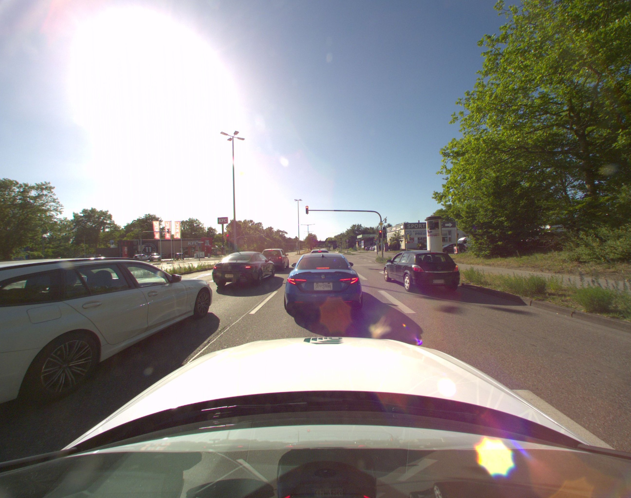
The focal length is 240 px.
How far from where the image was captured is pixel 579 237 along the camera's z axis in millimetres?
10417

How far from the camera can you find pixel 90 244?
2915 inches

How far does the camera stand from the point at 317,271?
203 inches

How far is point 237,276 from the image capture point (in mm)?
9124

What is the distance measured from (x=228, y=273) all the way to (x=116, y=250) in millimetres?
73304

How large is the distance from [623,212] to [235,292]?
1517cm

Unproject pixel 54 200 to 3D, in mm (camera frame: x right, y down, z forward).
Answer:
(-24915, -4377, 22156)

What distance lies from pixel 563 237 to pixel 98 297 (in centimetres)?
1614

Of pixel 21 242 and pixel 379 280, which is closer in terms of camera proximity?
pixel 379 280

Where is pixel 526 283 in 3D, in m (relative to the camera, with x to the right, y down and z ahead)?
(5.93, 1.02, 6.78)

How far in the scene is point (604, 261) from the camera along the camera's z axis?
917 cm

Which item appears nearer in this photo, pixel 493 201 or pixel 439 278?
pixel 439 278

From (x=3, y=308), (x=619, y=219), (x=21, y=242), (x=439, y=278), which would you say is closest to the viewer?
(x=3, y=308)

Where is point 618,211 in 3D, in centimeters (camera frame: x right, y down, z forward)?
(1212, -145, 960)

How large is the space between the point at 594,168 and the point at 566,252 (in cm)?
433

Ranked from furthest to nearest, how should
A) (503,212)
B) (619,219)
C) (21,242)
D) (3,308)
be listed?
1. (21,242)
2. (503,212)
3. (619,219)
4. (3,308)

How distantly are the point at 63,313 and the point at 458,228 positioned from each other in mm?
19413

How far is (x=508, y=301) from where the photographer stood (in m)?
6.69

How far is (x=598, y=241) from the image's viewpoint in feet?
31.8

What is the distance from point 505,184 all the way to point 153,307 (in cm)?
1697

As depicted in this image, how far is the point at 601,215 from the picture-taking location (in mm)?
9589

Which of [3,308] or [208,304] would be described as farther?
[208,304]

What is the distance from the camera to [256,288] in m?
9.14
